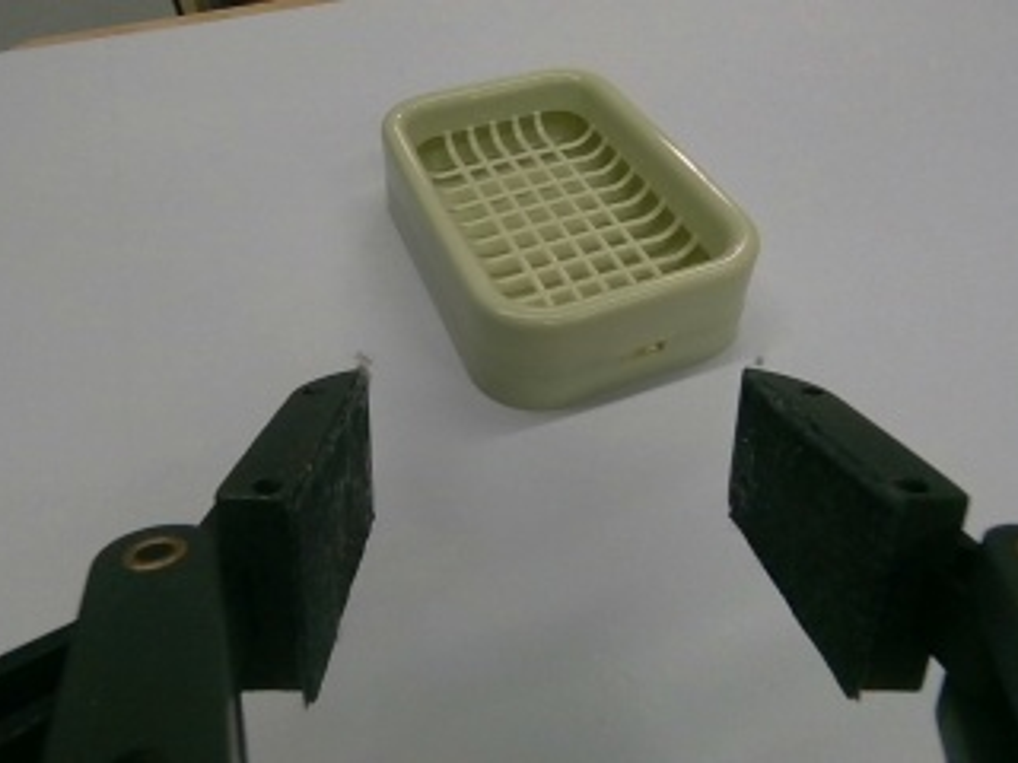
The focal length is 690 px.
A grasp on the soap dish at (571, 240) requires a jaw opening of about 9.0 centimetres.
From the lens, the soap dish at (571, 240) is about 21.4 centimetres away.
